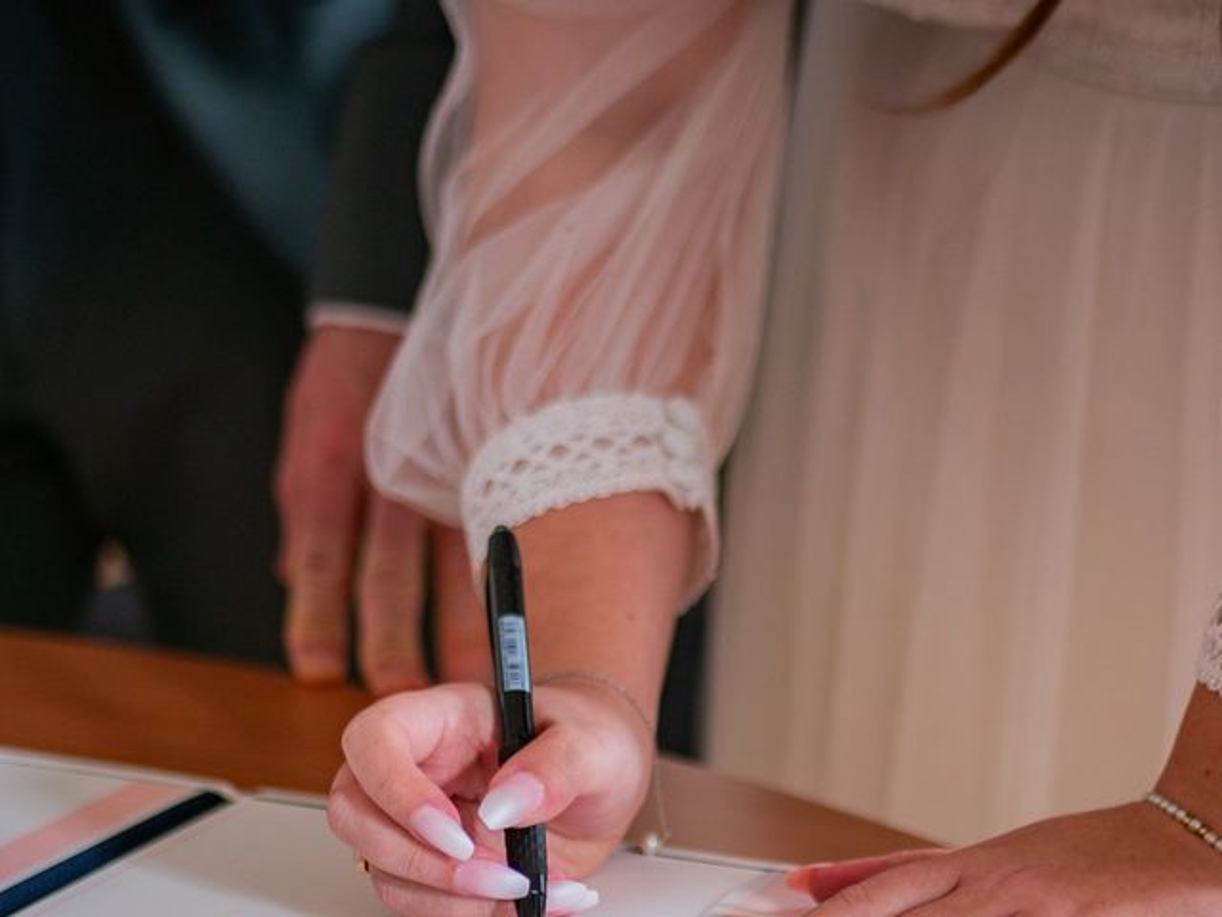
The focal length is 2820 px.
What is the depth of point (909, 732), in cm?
121.7
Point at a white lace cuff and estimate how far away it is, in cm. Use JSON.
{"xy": [594, 467], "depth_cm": 107.3}
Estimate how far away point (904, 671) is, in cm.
122.2
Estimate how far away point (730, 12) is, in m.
1.141
